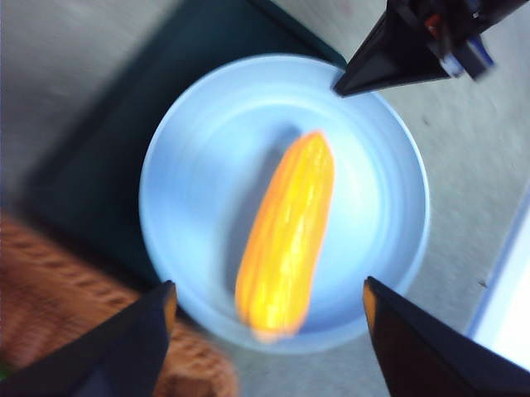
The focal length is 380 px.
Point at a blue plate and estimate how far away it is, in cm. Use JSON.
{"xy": [199, 190], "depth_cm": 28.6}
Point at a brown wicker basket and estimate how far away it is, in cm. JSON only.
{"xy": [50, 281], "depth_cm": 24.5}
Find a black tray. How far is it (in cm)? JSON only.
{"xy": [123, 123], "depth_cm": 30.9}
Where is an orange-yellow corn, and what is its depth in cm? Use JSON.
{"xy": [286, 236], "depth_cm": 24.2}
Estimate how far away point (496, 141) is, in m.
0.389
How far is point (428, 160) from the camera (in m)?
0.370
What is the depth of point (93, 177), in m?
0.297
